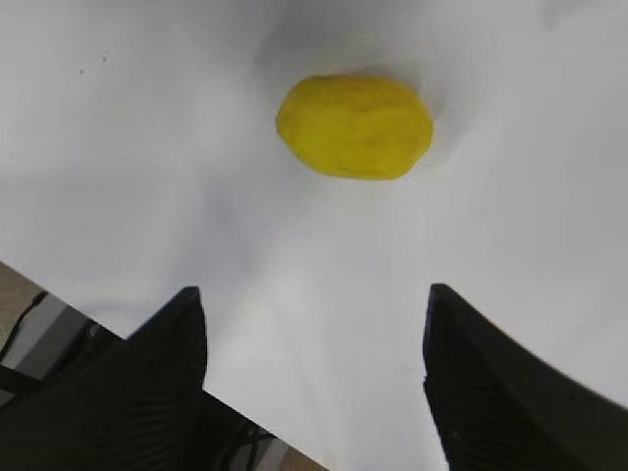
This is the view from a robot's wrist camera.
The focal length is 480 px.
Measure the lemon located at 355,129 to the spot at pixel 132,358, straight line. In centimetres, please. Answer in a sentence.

The straight-line distance between the lemon located at 355,129 and the spot at pixel 132,358 is 16.5 cm.

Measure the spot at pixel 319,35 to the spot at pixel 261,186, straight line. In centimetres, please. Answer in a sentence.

The straight-line distance between the spot at pixel 319,35 and the spot at pixel 261,186 is 9.3 cm.

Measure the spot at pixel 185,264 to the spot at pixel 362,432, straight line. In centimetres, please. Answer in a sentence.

The straight-line distance between the spot at pixel 185,264 and the spot at pixel 362,432 is 15.9 cm.

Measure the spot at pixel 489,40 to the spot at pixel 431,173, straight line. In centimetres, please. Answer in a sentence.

The straight-line distance between the spot at pixel 489,40 and the spot at pixel 431,173 is 7.5 cm.

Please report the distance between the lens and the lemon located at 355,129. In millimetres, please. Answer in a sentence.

The lemon located at 355,129 has a depth from the camera of 228 mm.

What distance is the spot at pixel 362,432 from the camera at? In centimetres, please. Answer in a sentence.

The range from the camera to the spot at pixel 362,432 is 31.6 cm.

